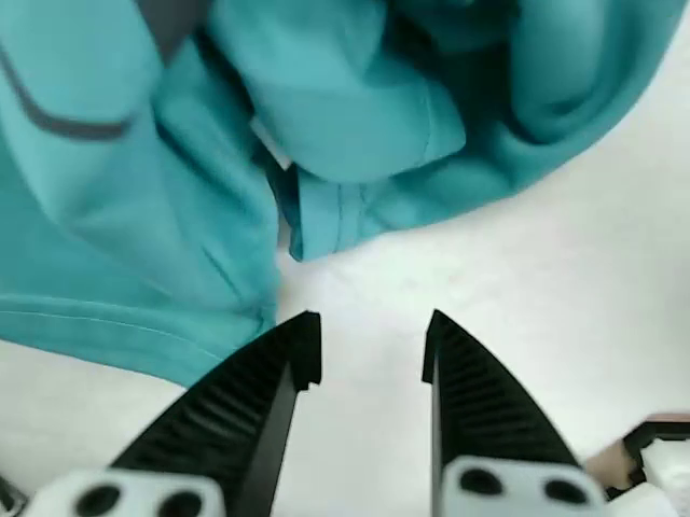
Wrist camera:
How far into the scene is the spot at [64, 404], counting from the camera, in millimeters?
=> Somewhere near 193 mm.
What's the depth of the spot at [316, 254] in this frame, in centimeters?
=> Approximately 16.7 cm.
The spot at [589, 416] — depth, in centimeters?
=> 21.8 cm, roughly.
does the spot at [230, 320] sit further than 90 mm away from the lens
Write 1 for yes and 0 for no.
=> 1
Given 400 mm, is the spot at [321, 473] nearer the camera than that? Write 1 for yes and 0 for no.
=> 1
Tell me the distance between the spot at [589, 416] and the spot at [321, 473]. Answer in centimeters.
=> About 12.2 cm, straight-line.
